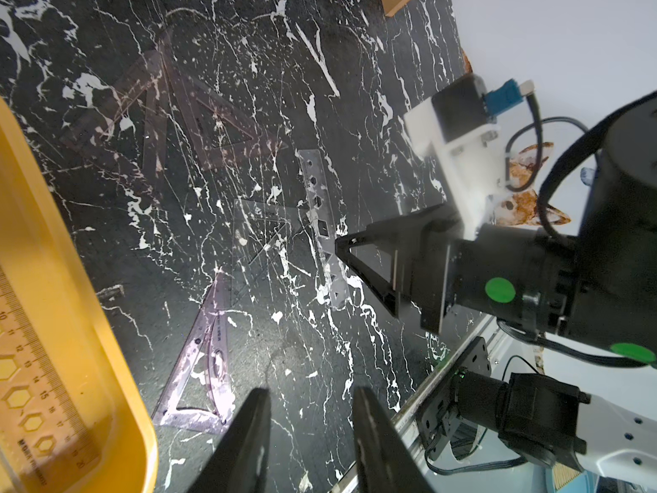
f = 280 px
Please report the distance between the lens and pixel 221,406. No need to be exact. 9 in.
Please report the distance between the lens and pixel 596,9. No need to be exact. 17 in.
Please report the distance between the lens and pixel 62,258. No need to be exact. 5 in.
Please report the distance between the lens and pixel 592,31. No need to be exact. 17 in.
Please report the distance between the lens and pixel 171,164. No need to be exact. 8 in.
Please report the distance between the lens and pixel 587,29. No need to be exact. 17 in.
